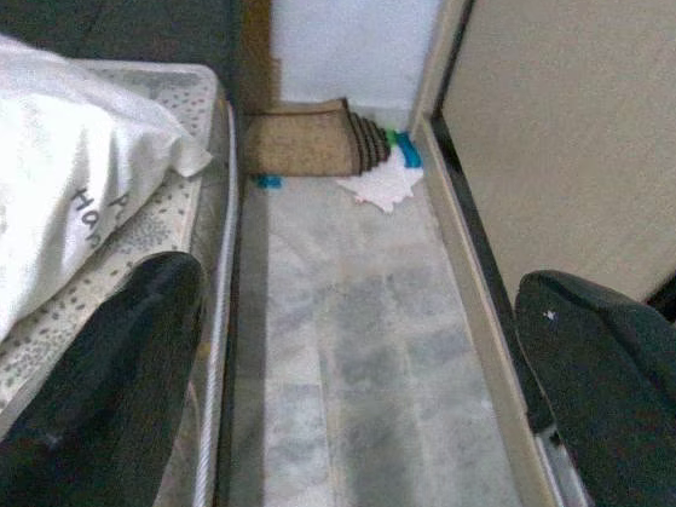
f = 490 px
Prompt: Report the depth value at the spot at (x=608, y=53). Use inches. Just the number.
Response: 24.9

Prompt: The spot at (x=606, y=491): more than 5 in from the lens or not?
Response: No.

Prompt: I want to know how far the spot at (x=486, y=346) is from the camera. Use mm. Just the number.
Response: 903

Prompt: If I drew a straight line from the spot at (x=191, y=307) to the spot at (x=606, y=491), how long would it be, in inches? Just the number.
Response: 2.9

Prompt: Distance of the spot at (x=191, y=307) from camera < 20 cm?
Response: Yes.

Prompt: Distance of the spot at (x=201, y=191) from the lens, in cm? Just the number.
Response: 59.3

